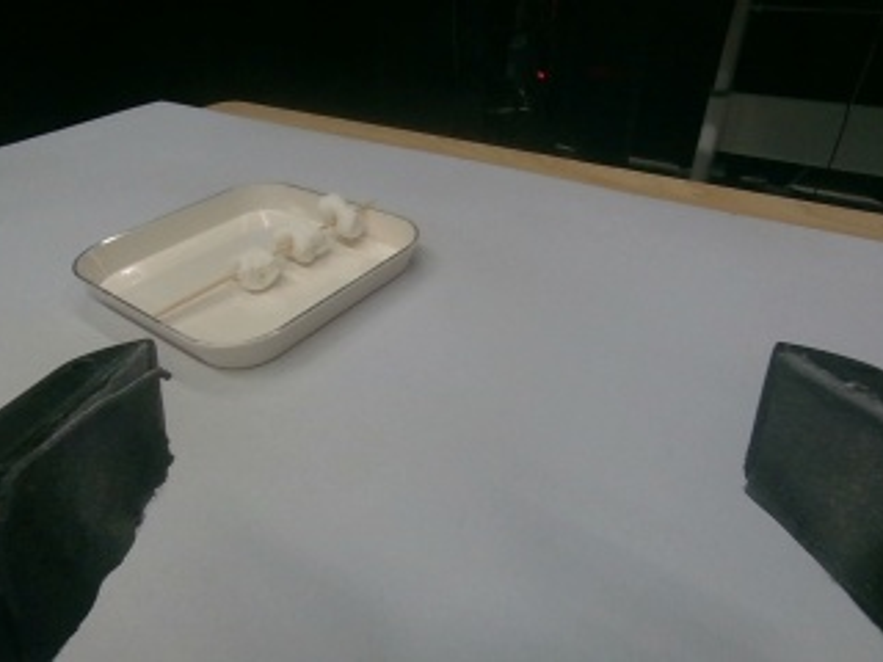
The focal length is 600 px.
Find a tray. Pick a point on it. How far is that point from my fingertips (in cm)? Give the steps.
Where the fingertips would meet: at (441, 365), depth ≈ 11.2 cm
Tray: at (266, 354), depth ≈ 26.5 cm
Forward = object depth - fingertip depth = 26.5 - 11.2 = 15.3 cm
Right of the fingertips ≈ -6.5 cm
Down from the fingertips ≈ 0.4 cm
Straight-line distance = sqrt(forward^2 + right^2 + down^2) = sqrt(15.3^2 + (-6.5)^2 + 0.4^2) = 16.6 cm
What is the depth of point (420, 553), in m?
0.189
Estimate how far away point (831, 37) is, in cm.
129.2
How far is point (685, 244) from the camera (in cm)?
34.9
